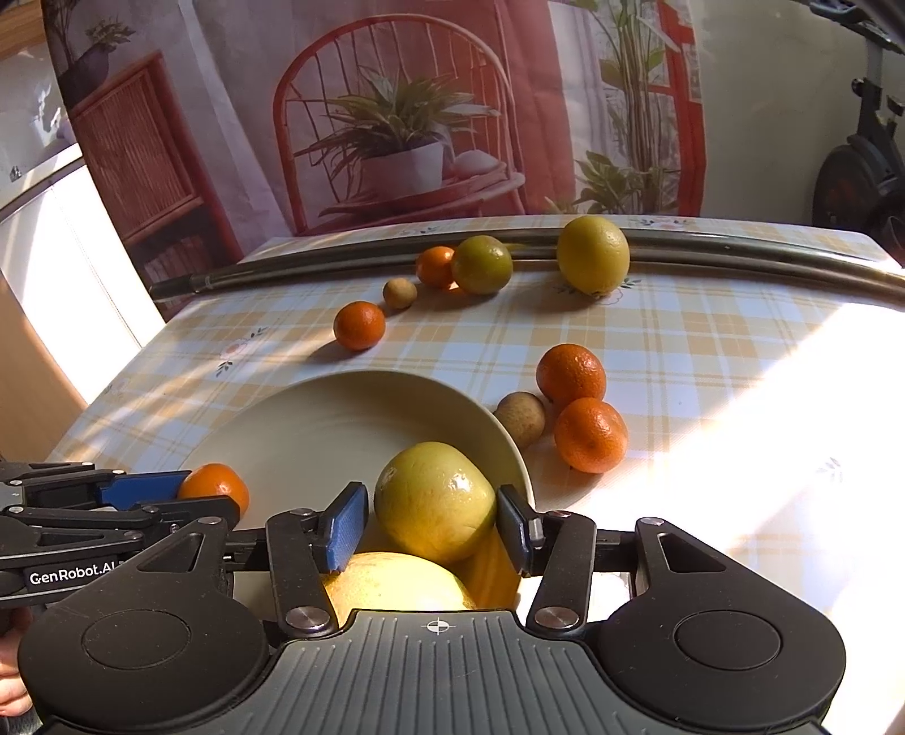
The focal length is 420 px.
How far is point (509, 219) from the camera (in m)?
0.453
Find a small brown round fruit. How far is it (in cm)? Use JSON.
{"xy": [520, 411], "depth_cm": 19.8}
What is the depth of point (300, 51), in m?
0.468
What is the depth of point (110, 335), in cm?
99.2
